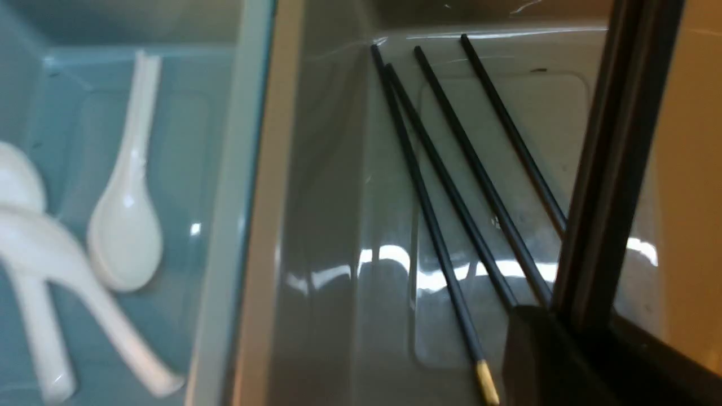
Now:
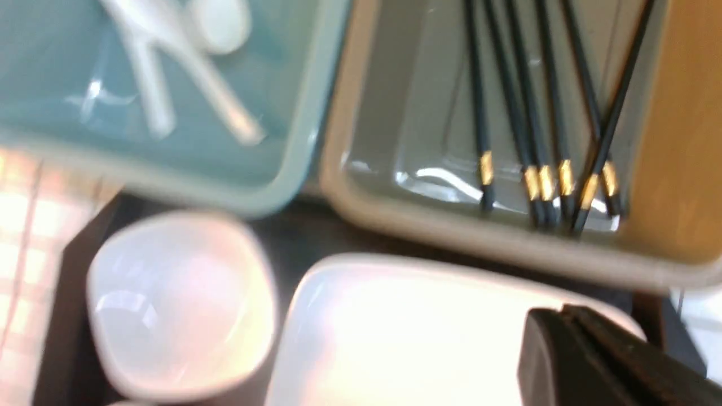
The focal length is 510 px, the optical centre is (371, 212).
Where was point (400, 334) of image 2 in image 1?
out of view
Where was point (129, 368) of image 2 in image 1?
out of view
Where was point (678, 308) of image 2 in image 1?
out of view
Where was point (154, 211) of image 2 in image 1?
out of view
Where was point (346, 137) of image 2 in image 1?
out of view
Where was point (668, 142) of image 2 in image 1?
[701, 315]
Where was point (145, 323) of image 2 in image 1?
out of view
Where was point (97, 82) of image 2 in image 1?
out of view
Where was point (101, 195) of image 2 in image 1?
out of view
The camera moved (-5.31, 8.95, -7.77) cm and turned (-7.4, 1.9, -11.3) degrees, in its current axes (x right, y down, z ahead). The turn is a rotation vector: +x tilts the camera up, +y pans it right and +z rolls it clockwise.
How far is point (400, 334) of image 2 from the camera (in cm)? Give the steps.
In image 1: out of view, so can't triangulate
Estimated depth ~ 35.4 cm
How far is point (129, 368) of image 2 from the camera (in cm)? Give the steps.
In image 1: out of view, so can't triangulate
Estimated depth ~ 34.9 cm
